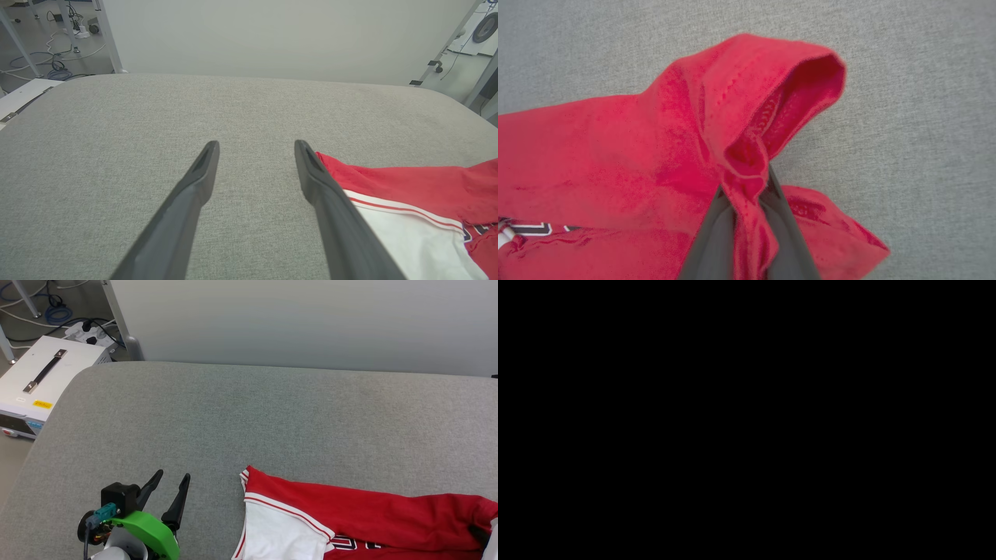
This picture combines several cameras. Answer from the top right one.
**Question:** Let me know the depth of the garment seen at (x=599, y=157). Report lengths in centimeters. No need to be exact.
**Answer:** In camera coordinates, the garment seen at (x=599, y=157) has a depth of 16 centimeters.

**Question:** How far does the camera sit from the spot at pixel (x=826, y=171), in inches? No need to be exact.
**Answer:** From the lens, the spot at pixel (x=826, y=171) is about 5 inches away.

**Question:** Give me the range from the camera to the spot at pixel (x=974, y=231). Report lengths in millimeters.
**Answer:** The spot at pixel (x=974, y=231) appears at a camera distance of 121 millimeters.

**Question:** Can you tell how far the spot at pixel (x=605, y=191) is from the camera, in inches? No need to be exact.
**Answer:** The spot at pixel (x=605, y=191) has a depth from the camera of 6 inches.

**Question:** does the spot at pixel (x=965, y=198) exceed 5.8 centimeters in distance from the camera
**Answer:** yes

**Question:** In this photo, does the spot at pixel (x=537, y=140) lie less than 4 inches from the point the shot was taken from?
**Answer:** no

